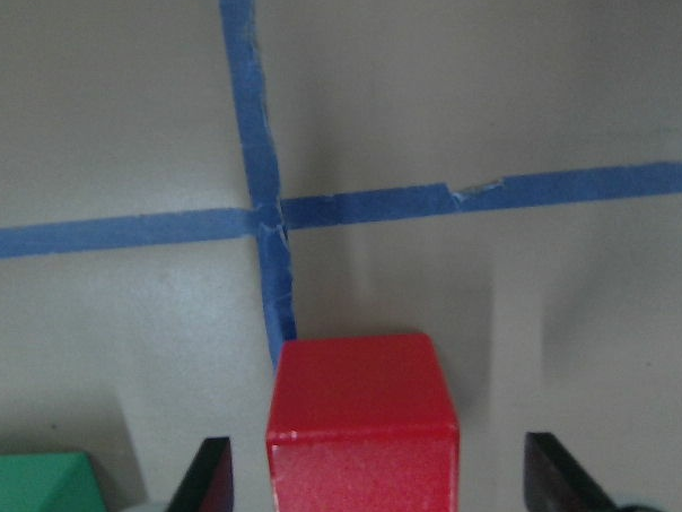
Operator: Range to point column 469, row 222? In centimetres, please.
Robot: 16.0 centimetres.
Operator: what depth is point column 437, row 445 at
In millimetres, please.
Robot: 129 millimetres.
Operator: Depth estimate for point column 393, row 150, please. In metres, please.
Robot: 0.153 metres.
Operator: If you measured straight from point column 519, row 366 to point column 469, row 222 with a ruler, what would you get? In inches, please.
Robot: 2.2 inches.
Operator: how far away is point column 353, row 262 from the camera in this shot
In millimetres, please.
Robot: 165 millimetres.
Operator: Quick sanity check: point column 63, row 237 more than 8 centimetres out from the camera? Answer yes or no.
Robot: Yes.
